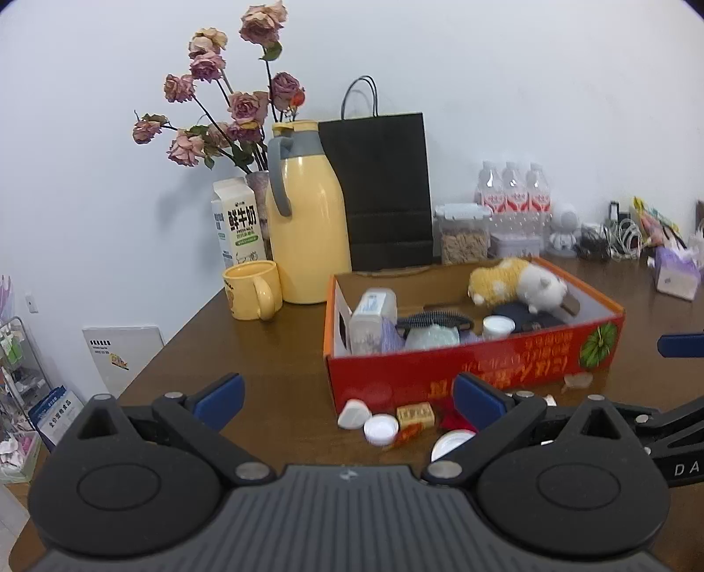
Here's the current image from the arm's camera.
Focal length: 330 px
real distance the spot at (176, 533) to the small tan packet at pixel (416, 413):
262 mm.
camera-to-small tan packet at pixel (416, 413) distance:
275 mm.
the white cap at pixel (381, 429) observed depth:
264 mm.
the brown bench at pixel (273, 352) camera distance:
423 mm.
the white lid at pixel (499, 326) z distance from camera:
361 mm.
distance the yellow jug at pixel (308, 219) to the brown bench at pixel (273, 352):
220 mm.
